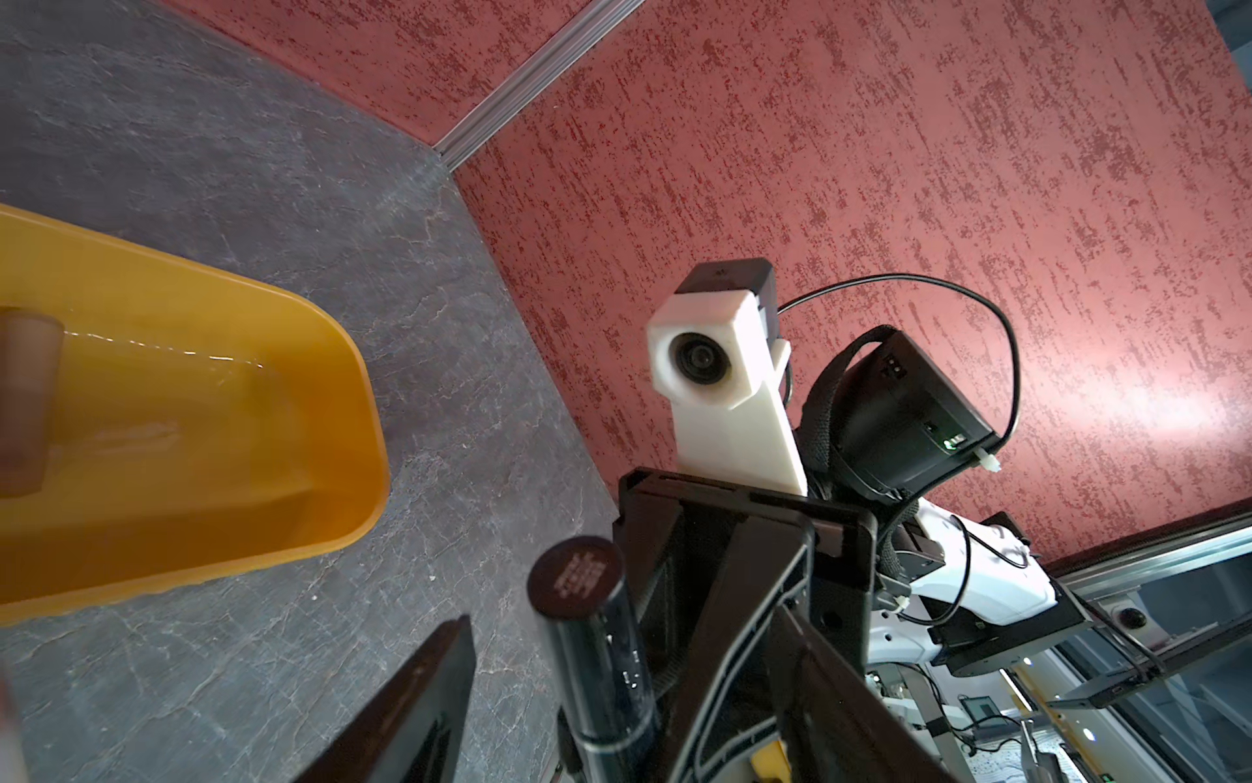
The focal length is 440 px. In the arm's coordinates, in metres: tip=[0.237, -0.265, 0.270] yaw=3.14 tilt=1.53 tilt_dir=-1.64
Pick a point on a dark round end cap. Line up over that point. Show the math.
Dark round end cap: pixel (576, 576)
Where the gripper would land: (621, 637)
Offset right in the image ≈ -0.018 m
Offset up in the image ≈ 0.003 m
Image right, in the arm's axes = (cos(yaw), sin(yaw)) = (cos(3.14), sin(3.14)) = (-1.000, 0.002)
Image up, in the arm's axes = (-sin(yaw), cos(yaw)) = (-0.002, -1.000)
Move = offset right × image right + offset up × image up = -0.018 × (-1.000, 0.002) + 0.003 × (-0.002, -1.000) = (0.018, -0.003) m
New position = tip + move = (0.237, -0.265) + (0.018, -0.003) = (0.255, -0.268) m
Length of the move = √(0.018² + (-0.003)²) = 0.018 m
Lined up to begin with (within 0.02 m)? 0.018 < 0.02, so yes
